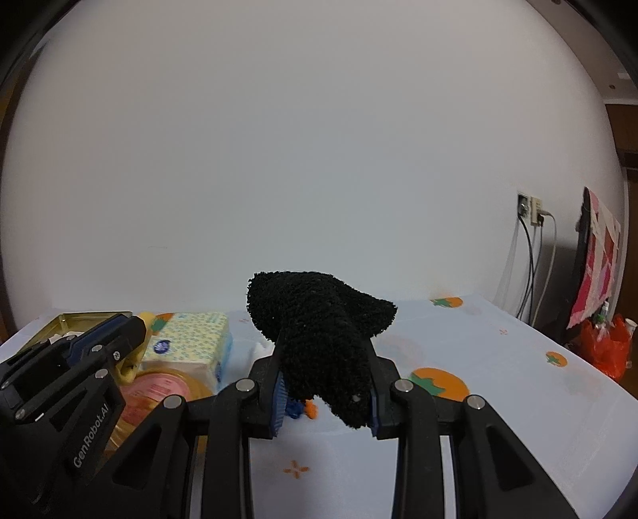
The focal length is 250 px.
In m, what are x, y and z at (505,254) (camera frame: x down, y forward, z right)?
(-0.059, 0.563, 0.536)

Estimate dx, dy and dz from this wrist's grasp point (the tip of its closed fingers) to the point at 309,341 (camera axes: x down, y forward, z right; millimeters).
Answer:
(-12, -41, -5)

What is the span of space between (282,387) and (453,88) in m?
0.67

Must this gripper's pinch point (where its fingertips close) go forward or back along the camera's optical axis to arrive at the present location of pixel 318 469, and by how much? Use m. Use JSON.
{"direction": "forward", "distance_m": 0.028}

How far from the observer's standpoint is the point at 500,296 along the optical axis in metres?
0.60

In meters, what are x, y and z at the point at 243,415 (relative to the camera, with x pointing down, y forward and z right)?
(0.044, 0.065, -0.024)

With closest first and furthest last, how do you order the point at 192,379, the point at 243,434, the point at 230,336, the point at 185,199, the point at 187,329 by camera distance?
the point at 243,434 < the point at 192,379 < the point at 187,329 < the point at 230,336 < the point at 185,199

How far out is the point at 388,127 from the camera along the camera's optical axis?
0.41 meters

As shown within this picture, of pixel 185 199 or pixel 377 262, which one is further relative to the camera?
pixel 377 262

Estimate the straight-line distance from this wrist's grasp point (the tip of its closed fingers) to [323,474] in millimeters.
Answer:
128

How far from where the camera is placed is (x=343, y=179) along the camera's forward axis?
423 mm

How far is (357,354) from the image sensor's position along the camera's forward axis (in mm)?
84

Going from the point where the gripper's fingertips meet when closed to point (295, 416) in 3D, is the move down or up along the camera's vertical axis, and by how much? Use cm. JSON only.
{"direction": "down", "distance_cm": 10.5}

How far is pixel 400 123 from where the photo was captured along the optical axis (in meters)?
0.41

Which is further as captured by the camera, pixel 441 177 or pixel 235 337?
pixel 441 177

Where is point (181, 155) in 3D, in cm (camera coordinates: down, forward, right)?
(-21.4, 35.0, -25.1)

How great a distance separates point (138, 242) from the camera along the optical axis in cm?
37.8

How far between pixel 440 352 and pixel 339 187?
12.93 inches

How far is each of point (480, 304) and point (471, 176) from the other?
0.31m

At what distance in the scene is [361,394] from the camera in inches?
2.95

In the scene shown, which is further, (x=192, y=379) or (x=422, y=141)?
(x=422, y=141)

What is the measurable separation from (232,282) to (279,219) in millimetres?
147

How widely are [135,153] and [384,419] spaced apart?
53.2cm

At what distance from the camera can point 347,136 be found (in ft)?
1.31

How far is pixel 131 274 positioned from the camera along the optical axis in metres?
0.39

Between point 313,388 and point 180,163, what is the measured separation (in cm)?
44.1

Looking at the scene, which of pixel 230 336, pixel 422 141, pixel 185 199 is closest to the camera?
pixel 230 336
